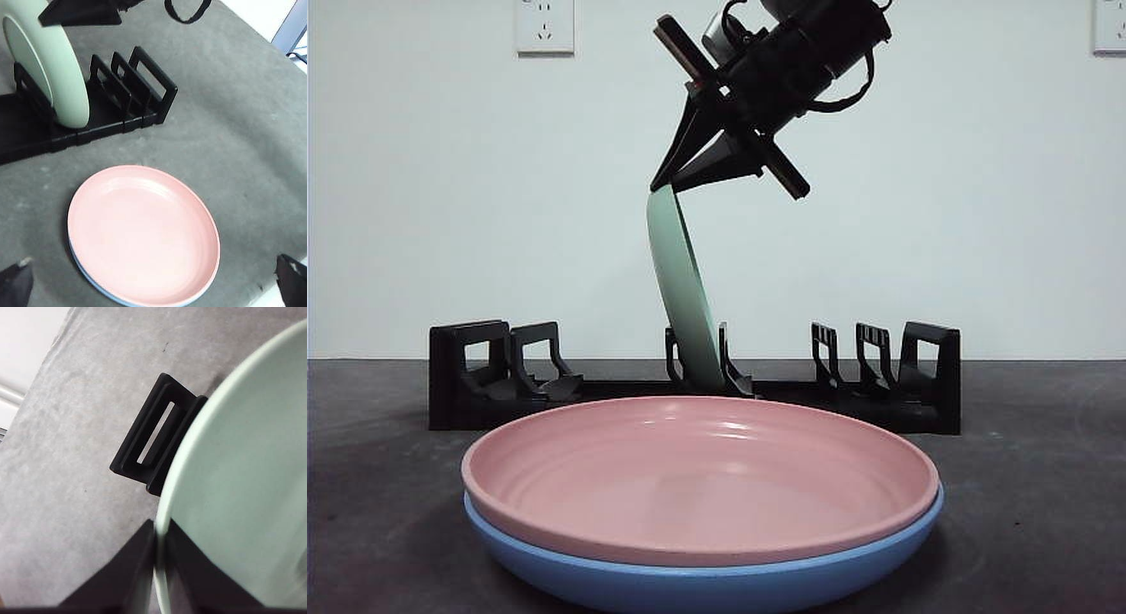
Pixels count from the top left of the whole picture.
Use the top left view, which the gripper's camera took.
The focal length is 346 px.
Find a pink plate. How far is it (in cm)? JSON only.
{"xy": [142, 233], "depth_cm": 46.4}
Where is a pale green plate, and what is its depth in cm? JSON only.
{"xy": [53, 68], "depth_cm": 38.4}
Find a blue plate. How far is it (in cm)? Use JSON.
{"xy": [125, 303], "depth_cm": 37.6}
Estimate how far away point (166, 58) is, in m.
0.776
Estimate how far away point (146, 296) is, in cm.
40.6
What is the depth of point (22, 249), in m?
0.405
